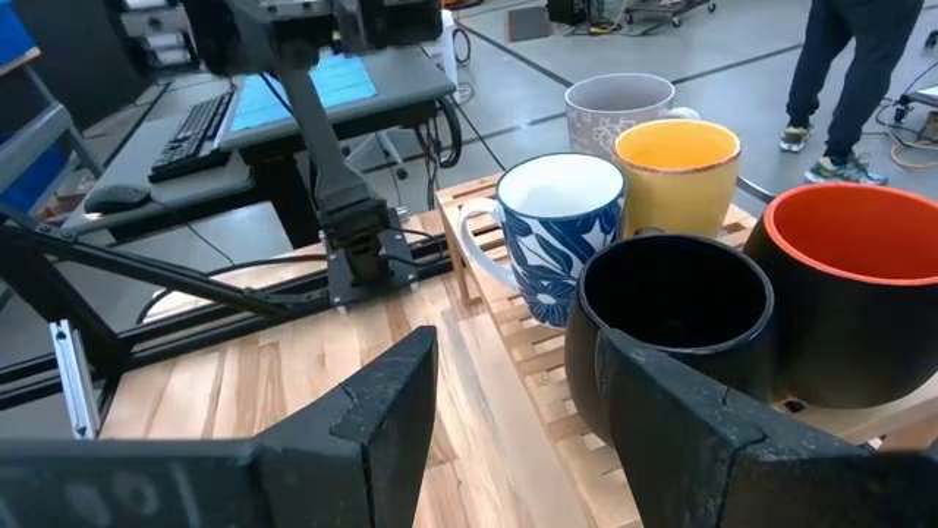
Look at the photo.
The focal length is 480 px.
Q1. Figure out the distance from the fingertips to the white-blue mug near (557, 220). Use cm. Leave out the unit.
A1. 19.0

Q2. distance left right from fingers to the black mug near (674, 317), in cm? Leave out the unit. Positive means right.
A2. +10.7

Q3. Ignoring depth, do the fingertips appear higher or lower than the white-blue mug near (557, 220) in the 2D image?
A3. lower

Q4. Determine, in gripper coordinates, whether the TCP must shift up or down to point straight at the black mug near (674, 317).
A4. down

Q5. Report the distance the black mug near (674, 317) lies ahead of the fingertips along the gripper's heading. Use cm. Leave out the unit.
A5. 15.3

